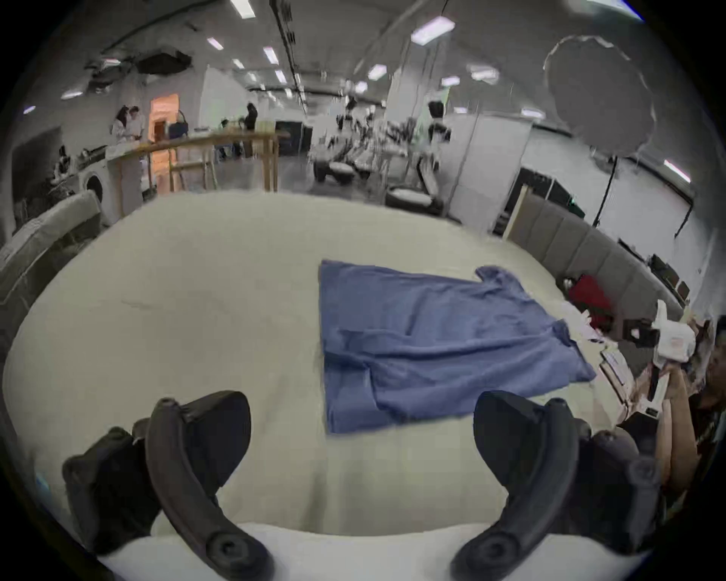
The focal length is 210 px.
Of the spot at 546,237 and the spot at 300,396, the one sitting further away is the spot at 546,237.
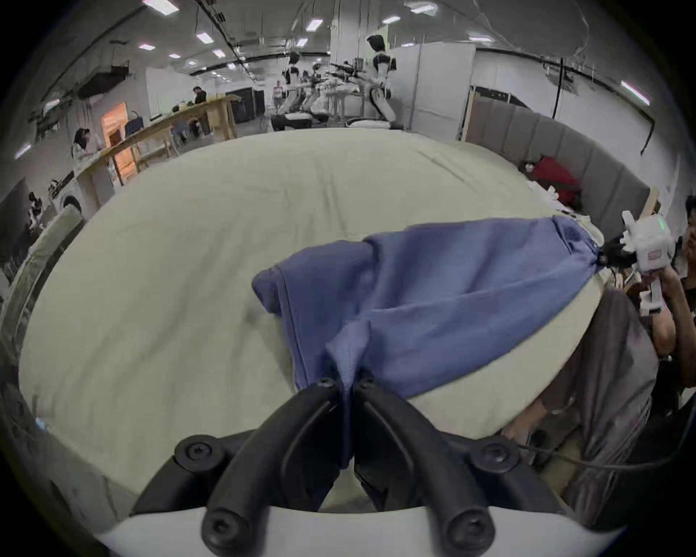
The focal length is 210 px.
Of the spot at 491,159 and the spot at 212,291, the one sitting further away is the spot at 491,159.
